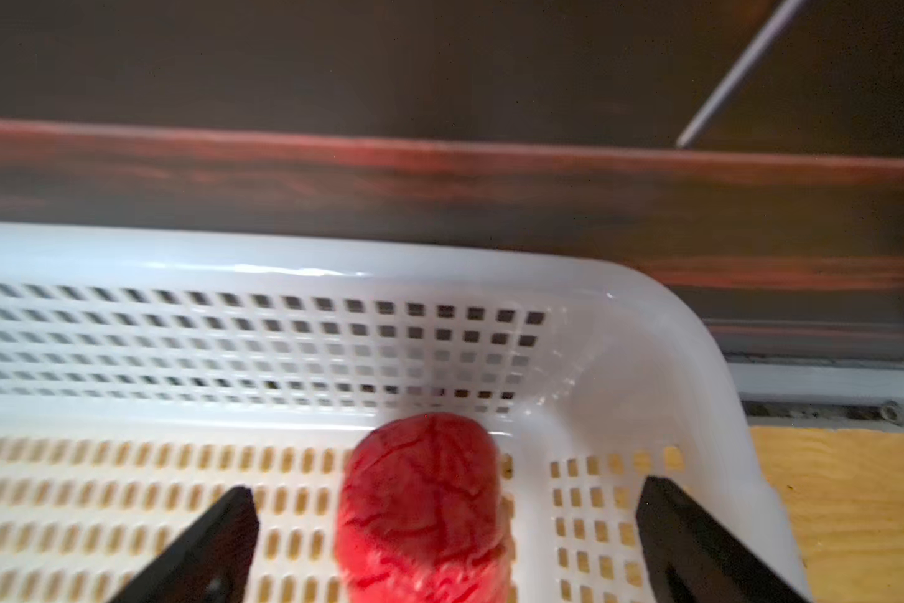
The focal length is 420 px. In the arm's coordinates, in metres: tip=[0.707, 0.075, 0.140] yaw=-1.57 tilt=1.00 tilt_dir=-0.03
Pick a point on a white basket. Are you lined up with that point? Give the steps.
White basket: at (74, 377)
Where the gripper would land if lowered vertically: (433, 512)
Error right in the image ≈ -0.154 m
Error up in the image ≈ 0.045 m
Image right, in the arm's axes = (cos(yaw), sin(yaw)) = (cos(-1.57), sin(-1.57)) = (0.001, -1.000)
Image up, in the arm's axes = (-sin(yaw), cos(yaw)) = (1.000, 0.001)
Move = error right × image right + error up × image up = -0.154 × (0.001, -1.000) + 0.045 × (1.000, 0.001) = (0.045, 0.154) m
New position = tip + move = (0.707, 0.075) + (0.045, 0.154) = (0.752, 0.229) m
Distance to move = √(0.045² + 0.154²) = 0.160 m
Lined up (within 0.02 m)? 0.160 ≥ 0.02, so no
